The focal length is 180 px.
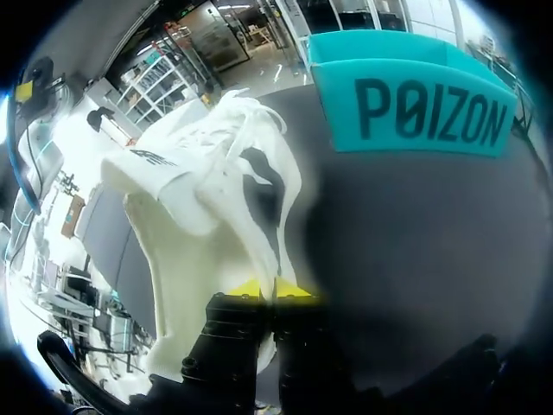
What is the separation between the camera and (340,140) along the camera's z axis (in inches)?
10.18

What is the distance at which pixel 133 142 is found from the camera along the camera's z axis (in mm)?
3597

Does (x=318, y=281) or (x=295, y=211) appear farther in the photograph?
(x=295, y=211)

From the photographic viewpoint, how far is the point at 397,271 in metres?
0.170

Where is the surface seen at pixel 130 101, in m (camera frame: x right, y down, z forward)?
(-3.401, -2.636, 2.854)

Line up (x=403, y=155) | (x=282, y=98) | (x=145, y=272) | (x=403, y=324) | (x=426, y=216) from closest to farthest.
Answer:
(x=403, y=324) → (x=426, y=216) → (x=403, y=155) → (x=145, y=272) → (x=282, y=98)

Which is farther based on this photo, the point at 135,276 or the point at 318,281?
the point at 135,276

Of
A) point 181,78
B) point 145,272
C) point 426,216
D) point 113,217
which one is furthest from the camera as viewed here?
point 181,78

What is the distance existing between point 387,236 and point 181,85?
387.8 centimetres

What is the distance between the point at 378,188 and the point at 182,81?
376.2 centimetres

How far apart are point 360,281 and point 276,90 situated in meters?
2.624

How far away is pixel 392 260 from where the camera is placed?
0.585 ft

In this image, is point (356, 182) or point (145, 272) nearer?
point (356, 182)

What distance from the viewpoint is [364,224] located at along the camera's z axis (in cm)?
21.4

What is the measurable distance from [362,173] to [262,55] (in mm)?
5234

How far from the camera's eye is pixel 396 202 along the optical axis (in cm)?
20.6

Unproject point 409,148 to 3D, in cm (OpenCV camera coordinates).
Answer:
(22.8, -10.1, 22.1)

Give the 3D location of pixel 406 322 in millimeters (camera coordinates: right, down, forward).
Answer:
(158, 131, 136)

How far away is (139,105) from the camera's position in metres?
3.066

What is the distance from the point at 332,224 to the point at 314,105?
0.295 meters

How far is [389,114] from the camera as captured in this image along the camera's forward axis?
0.187 meters

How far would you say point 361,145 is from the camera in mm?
254

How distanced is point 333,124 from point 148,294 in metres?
0.492
